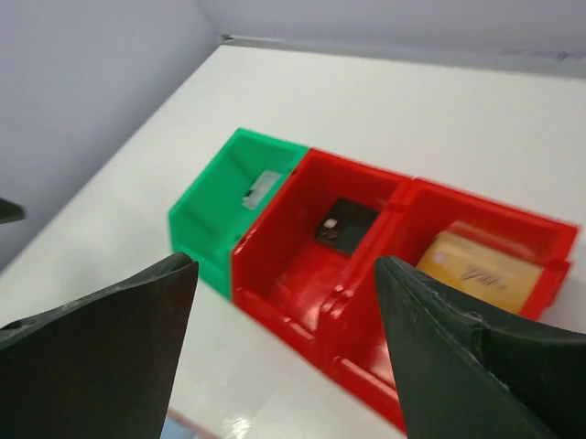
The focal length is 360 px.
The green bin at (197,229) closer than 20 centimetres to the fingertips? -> no
